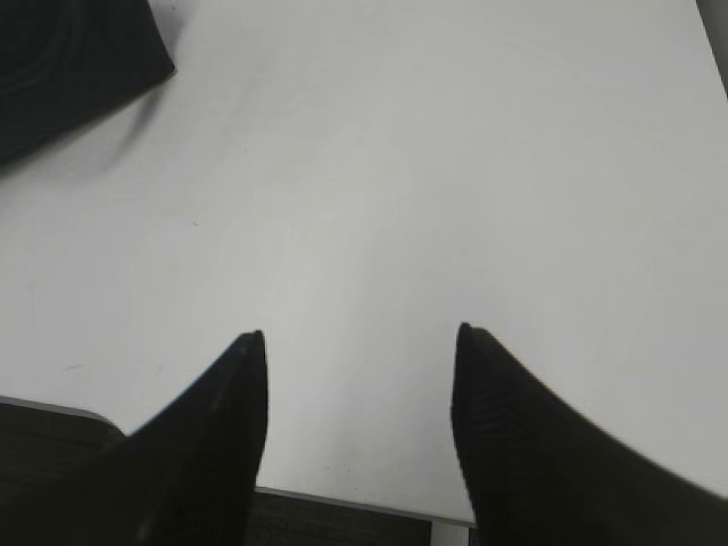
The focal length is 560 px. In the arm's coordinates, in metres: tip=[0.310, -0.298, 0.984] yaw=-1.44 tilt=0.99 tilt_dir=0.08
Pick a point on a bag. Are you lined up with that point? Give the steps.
Bag: at (69, 61)
Going straight down, the gripper lands at: (326, 511)
Offset right in the picture ≈ -0.188 m
Offset up in the picture ≈ 0.289 m
Picture right, in the arm's axes = (cos(yaw), sin(yaw)) = (cos(-1.44), sin(-1.44)) = (0.130, -0.991)
Picture up, in the arm's axes = (-sin(yaw), cos(yaw)) = (0.991, 0.130)
Move = offset right × picture right + offset up × picture up = -0.188 × (0.130, -0.991) + 0.289 × (0.991, 0.130) = (0.262, 0.224) m
Goal = tip + move = (0.310, -0.298) + (0.262, 0.224) = (0.572, -0.074) m
Length of the move = √(0.262² + 0.224²) = 0.345 m
Lined up (within 0.02 m)? 0.345 ≥ 0.02, so no
